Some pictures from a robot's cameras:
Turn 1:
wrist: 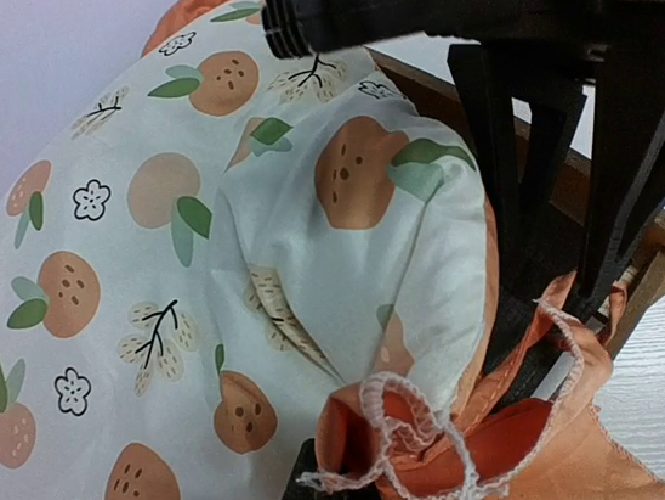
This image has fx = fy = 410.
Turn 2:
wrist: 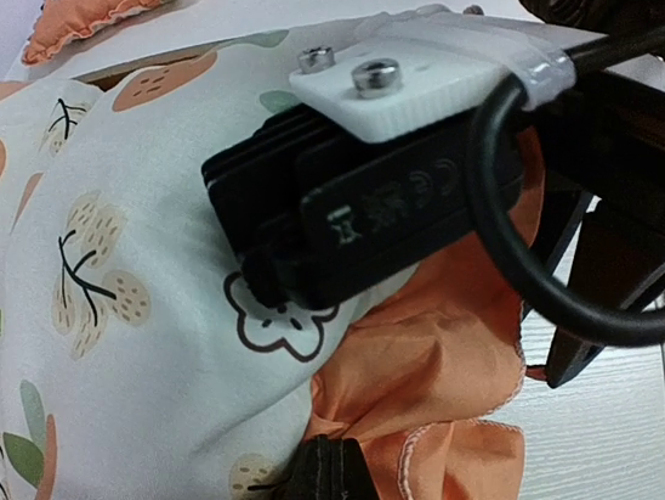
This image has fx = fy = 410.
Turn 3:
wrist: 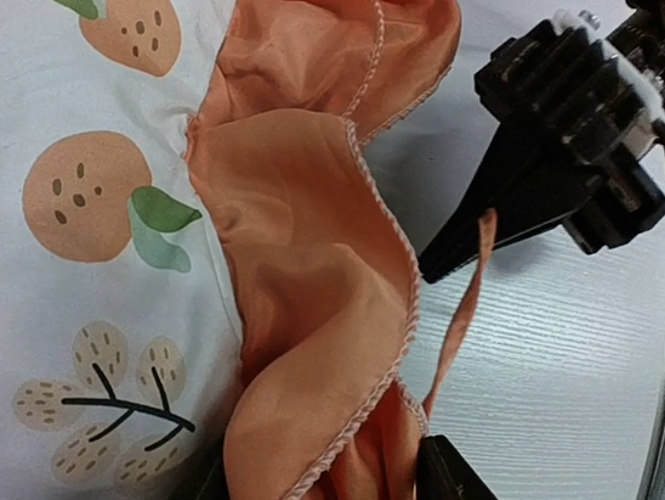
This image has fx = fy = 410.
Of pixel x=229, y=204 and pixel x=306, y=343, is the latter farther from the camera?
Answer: no
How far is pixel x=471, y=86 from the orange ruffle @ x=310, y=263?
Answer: ~22.0 centimetres
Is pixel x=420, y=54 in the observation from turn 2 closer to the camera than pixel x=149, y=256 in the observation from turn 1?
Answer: yes
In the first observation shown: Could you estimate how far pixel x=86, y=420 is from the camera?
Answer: ~13.8 centimetres
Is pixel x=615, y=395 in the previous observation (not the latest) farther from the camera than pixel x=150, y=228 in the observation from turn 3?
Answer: yes
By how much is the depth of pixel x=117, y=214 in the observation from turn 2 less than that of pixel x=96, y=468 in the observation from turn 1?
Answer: 4.7 centimetres
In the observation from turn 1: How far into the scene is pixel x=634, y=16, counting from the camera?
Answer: ~7.0 centimetres
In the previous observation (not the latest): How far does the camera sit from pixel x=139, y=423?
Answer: ~7.6 centimetres
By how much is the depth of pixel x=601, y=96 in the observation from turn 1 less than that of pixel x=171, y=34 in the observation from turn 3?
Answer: 2.8 centimetres
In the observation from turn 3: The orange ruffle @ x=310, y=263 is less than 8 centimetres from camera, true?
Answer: no
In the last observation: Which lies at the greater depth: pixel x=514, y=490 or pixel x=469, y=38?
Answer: pixel x=469, y=38
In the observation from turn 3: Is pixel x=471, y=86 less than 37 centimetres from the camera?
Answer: yes
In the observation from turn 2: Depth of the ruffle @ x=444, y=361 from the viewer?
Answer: ~9.3 centimetres
